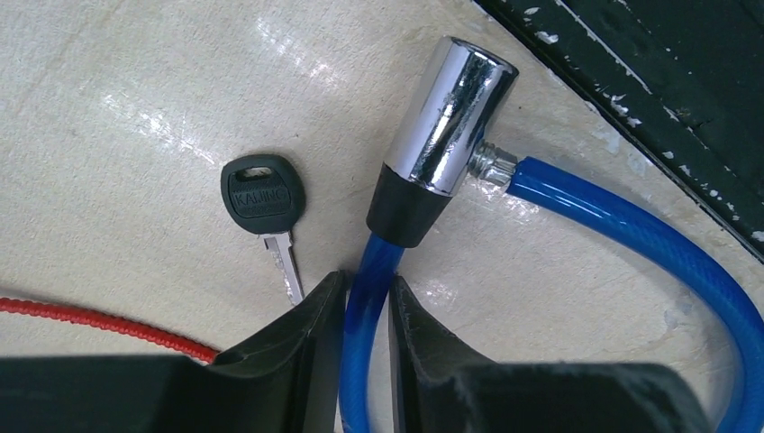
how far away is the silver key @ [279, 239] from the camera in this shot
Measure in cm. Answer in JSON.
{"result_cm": 14.2}
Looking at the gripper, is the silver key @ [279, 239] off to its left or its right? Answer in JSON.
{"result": "left"}
